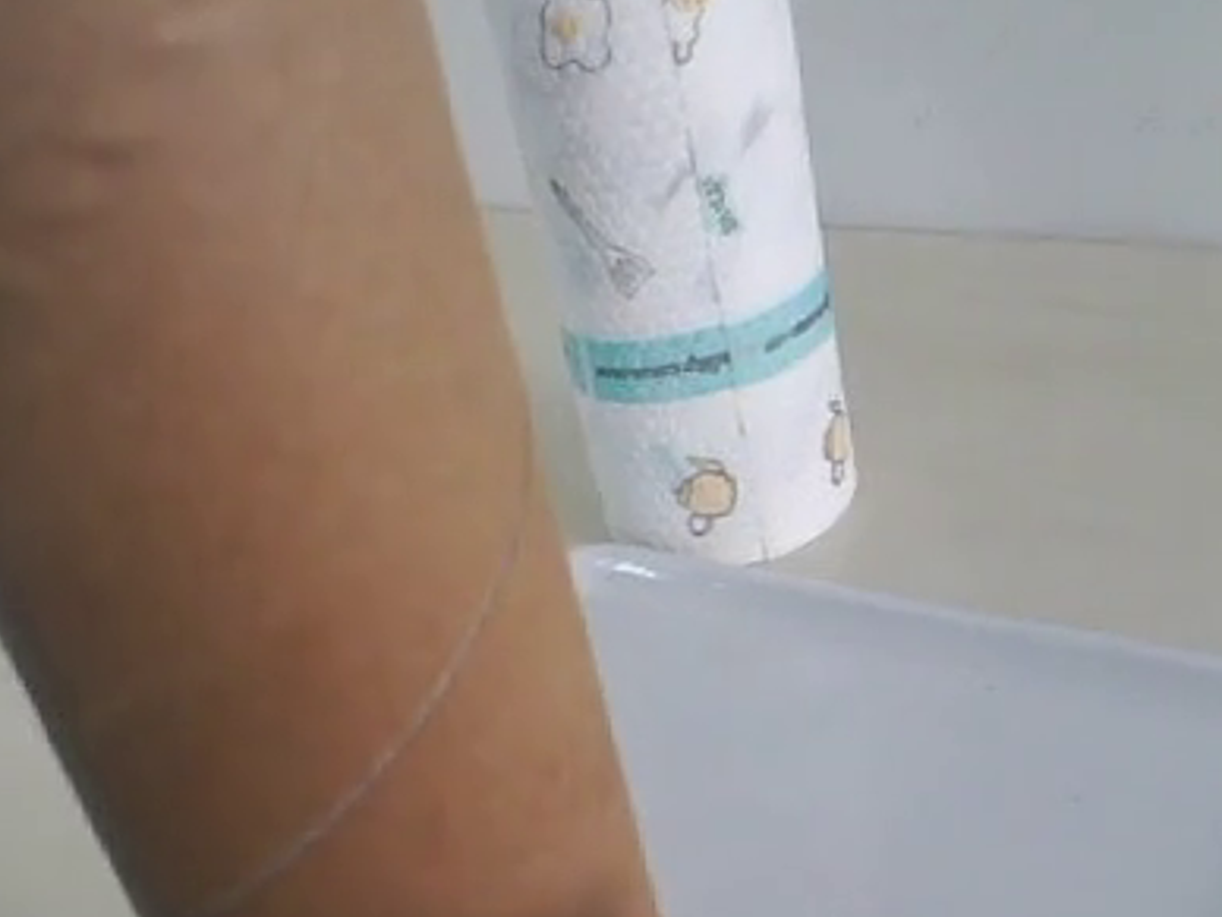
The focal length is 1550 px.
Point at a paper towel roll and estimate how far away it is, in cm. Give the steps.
Location: (647, 45)
Edges: (555, 259), (817, 219)
Span in the image = √((817 − 555)² + (259 − 219)²) = 265 px
Actual span ≈ 7.7 cm
Depth = focal length × actual span / span in the image = 1550 × 7.7 / 265 = 45.0 cm
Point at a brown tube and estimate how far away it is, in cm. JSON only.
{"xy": [124, 196], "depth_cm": 9.8}
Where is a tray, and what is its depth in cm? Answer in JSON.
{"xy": [1144, 836], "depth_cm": 35.1}
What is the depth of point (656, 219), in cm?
43.9
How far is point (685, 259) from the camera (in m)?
0.44
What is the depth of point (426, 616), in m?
0.12
